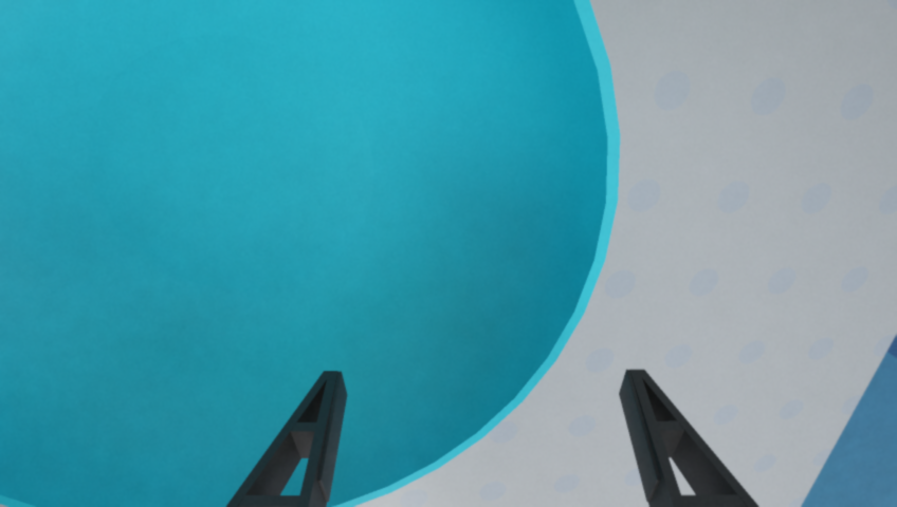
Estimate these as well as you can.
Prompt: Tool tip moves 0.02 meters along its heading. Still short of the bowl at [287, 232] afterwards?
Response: Yes

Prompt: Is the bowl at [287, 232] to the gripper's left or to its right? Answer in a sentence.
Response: In this image, the bowl at [287, 232] sits on the gripper's left.

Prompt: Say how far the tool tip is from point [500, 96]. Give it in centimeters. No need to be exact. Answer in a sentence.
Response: The separation between the fingertips and point [500, 96] measures 7 centimeters.

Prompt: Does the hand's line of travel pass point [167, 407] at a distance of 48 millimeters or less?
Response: No

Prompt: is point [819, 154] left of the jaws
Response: No

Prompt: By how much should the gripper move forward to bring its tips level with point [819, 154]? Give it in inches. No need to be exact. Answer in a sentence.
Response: Counting only the direction the gripper points, point [819, 154] is ahead of the jaw tips by 4 inches.

